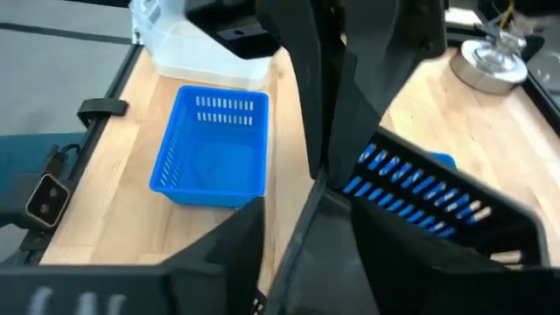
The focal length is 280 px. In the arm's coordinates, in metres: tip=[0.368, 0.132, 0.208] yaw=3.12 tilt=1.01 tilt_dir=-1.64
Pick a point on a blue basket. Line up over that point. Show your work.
Blue basket: pixel (208, 173)
Spot straight below the gripper: (308, 207)
Error right in the picture ≈ -0.085 m
Error up in the picture ≈ 0.142 m
Picture right, in the arm's axes = (cos(yaw), sin(yaw)) = (cos(3.12), sin(3.12)) = (-1.000, 0.022)
Picture up, in the arm's axes = (-sin(yaw), cos(yaw)) = (-0.022, -1.000)
Move = error right × picture right + error up × picture up = -0.085 × (-1.000, 0.022) + 0.142 × (-0.022, -1.000) = (0.082, -0.144) m
Target = tip + move = (0.368, 0.132) + (0.082, -0.144) = (0.450, -0.012) m
Length of the move = √(0.082² + (-0.144)²) = 0.166 m
Lined up before the move (within 0.02 m)? 0.166 ≥ 0.02, so no
